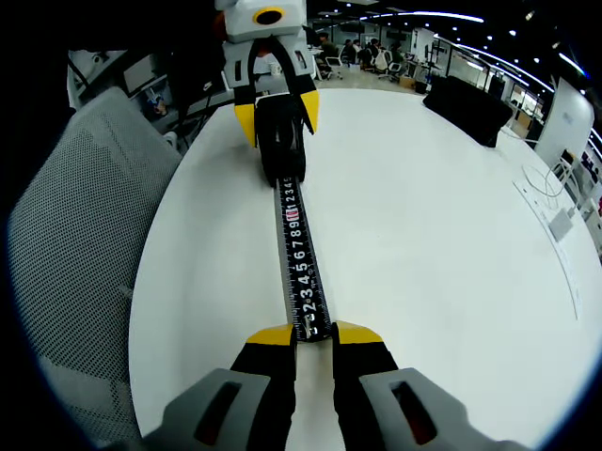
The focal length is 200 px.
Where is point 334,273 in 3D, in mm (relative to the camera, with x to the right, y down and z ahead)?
(19, 32, 146)

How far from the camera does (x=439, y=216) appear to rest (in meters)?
0.173

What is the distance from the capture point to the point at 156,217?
0.643ft

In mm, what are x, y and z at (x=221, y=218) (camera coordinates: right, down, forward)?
(-87, -13, 186)

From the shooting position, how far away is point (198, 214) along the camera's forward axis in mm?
192

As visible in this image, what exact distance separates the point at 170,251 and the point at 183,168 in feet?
0.514

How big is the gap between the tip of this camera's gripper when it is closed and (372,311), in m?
0.041

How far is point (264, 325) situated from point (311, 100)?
0.687 ft

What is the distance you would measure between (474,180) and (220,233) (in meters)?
0.333

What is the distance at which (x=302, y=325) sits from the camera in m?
0.116

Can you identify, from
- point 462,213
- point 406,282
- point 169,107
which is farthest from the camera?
point 169,107

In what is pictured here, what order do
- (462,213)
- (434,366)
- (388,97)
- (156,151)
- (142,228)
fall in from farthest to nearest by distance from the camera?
(388,97) > (156,151) > (142,228) > (462,213) > (434,366)

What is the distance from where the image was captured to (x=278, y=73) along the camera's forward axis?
2.780 ft

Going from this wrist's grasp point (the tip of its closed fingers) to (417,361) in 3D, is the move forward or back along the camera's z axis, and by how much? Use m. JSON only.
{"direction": "back", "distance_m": 0.025}

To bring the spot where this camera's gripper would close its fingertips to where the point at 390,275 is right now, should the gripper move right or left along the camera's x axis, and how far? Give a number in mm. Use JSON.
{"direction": "right", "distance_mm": 59}

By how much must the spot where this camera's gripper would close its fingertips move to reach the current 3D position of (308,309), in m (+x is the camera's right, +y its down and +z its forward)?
(-0.004, -0.011, -0.002)

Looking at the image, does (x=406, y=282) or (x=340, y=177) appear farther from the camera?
(x=340, y=177)

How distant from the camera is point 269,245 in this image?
0.164 meters

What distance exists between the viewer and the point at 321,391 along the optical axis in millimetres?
96

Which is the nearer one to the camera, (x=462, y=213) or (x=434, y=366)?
(x=434, y=366)

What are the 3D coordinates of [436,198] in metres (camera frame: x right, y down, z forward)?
(0.143, -0.036, 0.188)

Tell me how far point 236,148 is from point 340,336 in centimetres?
28.2

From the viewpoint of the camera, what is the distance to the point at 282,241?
0.157m

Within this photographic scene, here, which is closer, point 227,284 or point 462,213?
point 227,284

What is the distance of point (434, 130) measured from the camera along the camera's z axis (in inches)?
11.83

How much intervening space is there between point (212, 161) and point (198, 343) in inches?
9.47

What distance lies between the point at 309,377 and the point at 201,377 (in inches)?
3.09
